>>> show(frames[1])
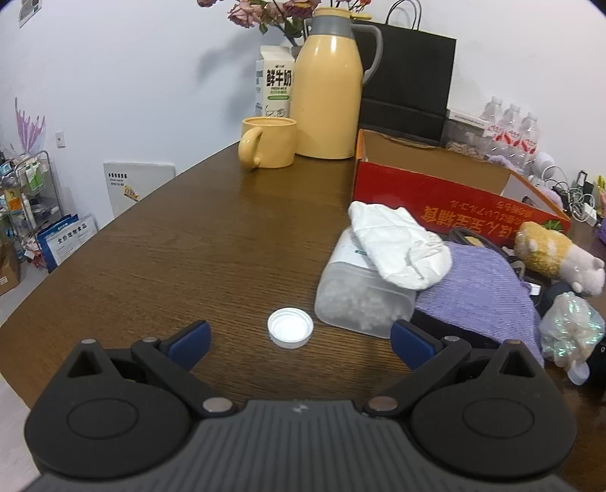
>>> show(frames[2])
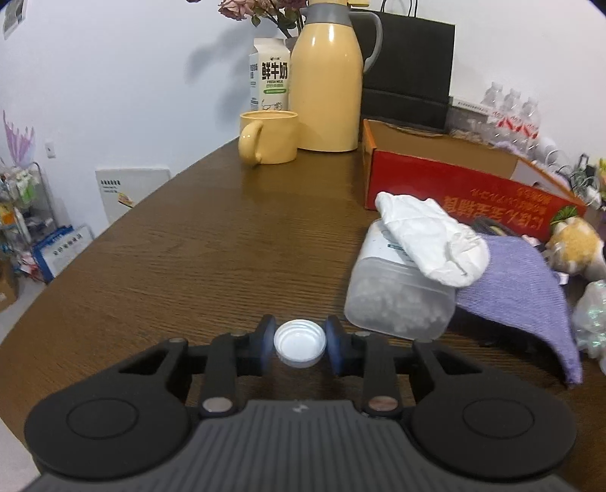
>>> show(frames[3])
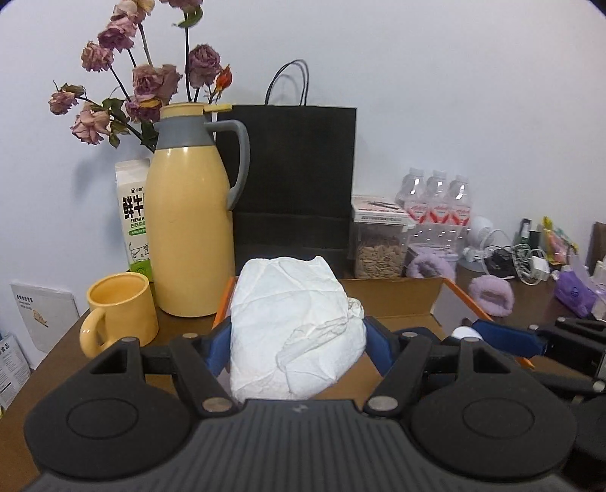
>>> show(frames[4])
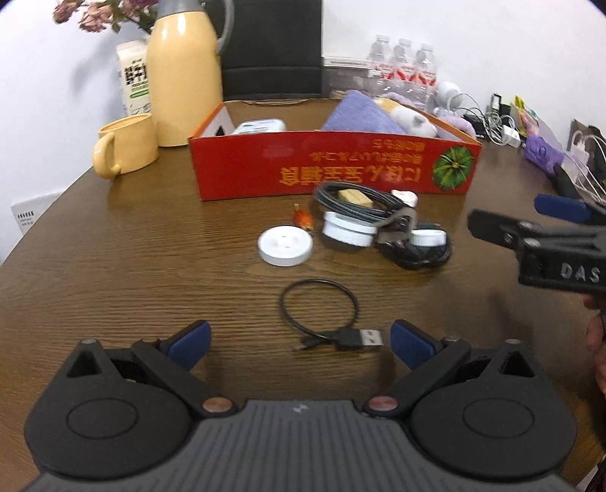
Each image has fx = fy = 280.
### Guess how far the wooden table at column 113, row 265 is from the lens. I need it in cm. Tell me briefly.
The wooden table at column 113, row 265 sits about 20.4 centimetres away.

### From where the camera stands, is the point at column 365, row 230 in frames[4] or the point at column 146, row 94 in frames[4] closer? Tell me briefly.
It's the point at column 365, row 230 in frames[4].

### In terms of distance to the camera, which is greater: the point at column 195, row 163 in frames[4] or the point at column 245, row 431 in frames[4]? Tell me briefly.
Farther: the point at column 195, row 163 in frames[4]

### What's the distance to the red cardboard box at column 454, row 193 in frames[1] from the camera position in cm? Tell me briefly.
It's 28.1 centimetres away.

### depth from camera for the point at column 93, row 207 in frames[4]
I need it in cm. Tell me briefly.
It's roughly 28.6 centimetres from the lens.

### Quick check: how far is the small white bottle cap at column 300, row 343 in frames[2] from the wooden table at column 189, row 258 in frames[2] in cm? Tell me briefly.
~14.2 centimetres

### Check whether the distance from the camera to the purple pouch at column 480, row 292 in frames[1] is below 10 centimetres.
no

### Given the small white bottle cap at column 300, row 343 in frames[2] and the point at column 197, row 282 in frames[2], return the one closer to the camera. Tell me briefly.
The closer one is the small white bottle cap at column 300, row 343 in frames[2].

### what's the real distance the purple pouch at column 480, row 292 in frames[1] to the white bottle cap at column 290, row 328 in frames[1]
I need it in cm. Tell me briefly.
Best guess: 13.5 centimetres.

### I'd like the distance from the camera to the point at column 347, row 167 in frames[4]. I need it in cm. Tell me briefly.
The camera is 27.1 centimetres from the point at column 347, row 167 in frames[4].

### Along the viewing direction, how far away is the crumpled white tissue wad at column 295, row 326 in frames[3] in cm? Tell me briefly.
It's roughly 12.8 centimetres from the lens.

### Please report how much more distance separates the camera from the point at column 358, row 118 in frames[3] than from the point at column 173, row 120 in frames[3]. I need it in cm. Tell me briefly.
It's 22.2 centimetres farther away.

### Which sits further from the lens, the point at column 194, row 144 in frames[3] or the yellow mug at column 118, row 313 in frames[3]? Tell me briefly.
The point at column 194, row 144 in frames[3] sits farther back.

